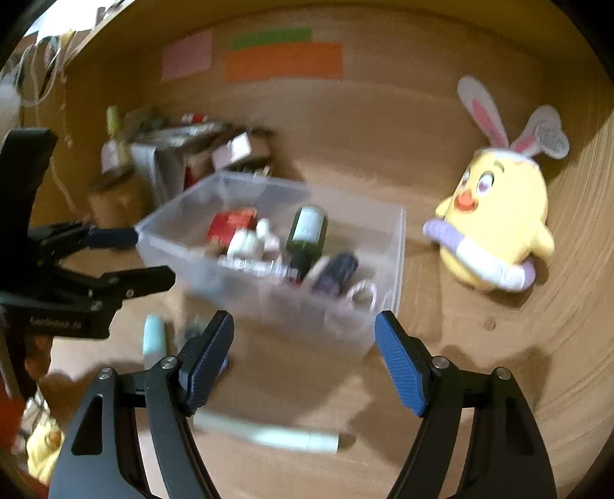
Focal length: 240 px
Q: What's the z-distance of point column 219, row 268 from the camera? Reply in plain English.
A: From where the picture was taken, point column 219, row 268 is about 17.5 centimetres away.
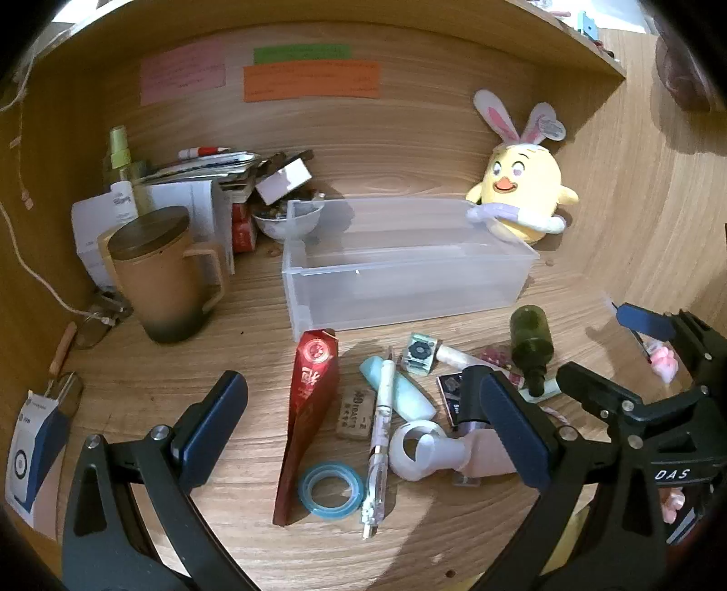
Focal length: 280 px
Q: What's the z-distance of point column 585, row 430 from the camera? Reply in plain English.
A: From where the picture was taken, point column 585, row 430 is about 16.7 centimetres away.
